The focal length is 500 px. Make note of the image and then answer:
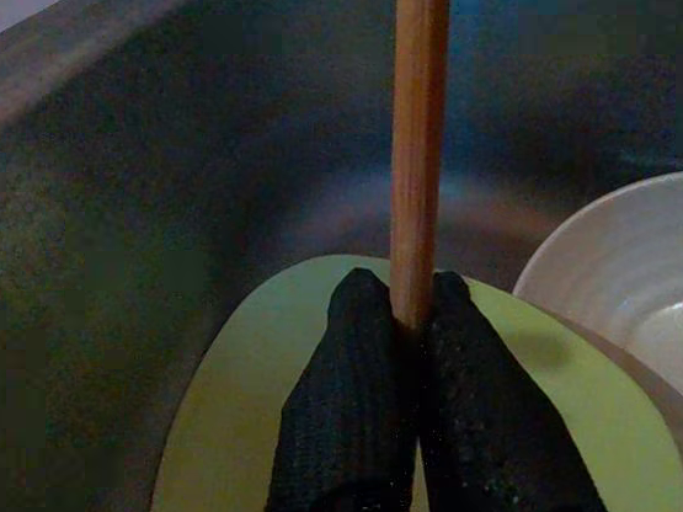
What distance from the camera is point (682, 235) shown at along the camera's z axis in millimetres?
239

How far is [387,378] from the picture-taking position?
6.6 cm

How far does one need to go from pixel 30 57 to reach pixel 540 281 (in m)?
0.256

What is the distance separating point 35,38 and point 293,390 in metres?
0.214

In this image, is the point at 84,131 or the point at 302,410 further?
the point at 84,131

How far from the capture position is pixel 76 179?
0.198 metres

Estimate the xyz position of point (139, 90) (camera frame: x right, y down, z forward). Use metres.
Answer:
(-0.088, -0.072, 0.221)

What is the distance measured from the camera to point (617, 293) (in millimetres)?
256

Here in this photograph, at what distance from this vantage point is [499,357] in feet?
0.226

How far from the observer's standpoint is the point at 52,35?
21.3 cm

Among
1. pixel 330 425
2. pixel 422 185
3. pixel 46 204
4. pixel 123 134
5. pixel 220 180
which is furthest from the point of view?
pixel 220 180

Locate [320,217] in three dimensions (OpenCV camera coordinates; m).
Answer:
(-0.014, -0.026, 0.344)

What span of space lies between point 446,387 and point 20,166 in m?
0.175

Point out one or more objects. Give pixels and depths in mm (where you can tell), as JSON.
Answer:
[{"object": "chopsticks", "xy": [421, 122], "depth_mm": 80}, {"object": "white bowl", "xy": [670, 308], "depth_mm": 250}, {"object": "green plate", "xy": [236, 443]}]

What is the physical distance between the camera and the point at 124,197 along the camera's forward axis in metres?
0.218

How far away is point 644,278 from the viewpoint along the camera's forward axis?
252mm

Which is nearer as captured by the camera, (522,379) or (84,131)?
(522,379)

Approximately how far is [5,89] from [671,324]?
0.313m
